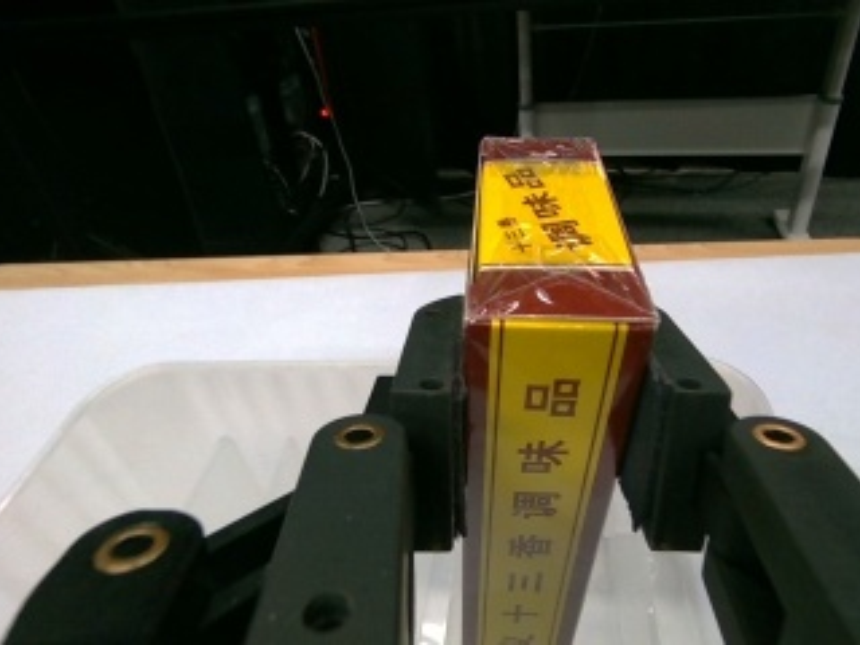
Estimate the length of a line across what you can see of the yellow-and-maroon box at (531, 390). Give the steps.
Physical span ≈ 2.4 cm
Endpoints: (468, 390), (634, 392)
Span in pixels = sqrt((634 - 468)^2 + (392 - 390)^2) = 166 px
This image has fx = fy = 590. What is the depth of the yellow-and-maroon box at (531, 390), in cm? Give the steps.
Distance = focal length * physical span / span in pixels = 590 * 2.4 / 166 = 8.5 cm
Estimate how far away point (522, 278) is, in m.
0.084
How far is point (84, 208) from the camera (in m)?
1.273
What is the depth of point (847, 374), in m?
0.309
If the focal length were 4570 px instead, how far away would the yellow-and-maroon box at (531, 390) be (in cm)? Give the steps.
Distance = focal length * physical span / span in pixels = 4570 * 2.4 / 166 = 66.1 cm
